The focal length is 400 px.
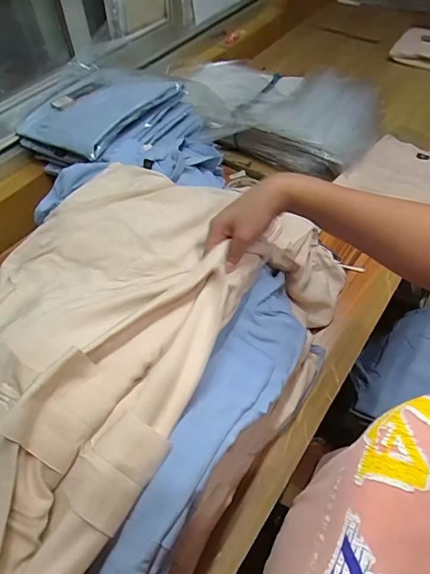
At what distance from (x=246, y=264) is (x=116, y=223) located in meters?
0.165

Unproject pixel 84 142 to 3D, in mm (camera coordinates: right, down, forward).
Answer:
(-213, -234, 644)

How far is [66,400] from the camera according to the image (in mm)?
339

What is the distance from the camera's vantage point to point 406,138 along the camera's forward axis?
0.931 m

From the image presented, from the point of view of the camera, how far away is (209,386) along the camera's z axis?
42.5cm

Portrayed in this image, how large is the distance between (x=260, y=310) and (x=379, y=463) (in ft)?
0.952

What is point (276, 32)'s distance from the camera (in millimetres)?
1121

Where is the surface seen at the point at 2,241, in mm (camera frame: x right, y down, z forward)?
(-393, -84, 733)

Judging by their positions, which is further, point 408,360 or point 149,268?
point 408,360

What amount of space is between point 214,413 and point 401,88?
1.042 metres

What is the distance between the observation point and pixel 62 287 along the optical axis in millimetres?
438

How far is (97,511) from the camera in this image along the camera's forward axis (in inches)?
12.11

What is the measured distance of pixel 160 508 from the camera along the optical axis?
32.8cm

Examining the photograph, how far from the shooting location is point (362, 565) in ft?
0.613

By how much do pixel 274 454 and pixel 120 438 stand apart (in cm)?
25.9

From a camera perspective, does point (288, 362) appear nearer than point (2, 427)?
No

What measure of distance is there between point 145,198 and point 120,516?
0.350m

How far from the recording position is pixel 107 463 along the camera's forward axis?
1.039 feet

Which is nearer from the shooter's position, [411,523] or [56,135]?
[411,523]

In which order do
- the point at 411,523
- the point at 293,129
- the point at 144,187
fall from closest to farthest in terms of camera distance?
the point at 411,523 → the point at 144,187 → the point at 293,129

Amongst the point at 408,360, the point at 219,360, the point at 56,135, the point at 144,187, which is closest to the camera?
the point at 219,360

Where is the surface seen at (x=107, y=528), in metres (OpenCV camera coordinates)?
(-0.084, 0.189, 0.310)

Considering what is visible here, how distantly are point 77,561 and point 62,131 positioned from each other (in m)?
0.622
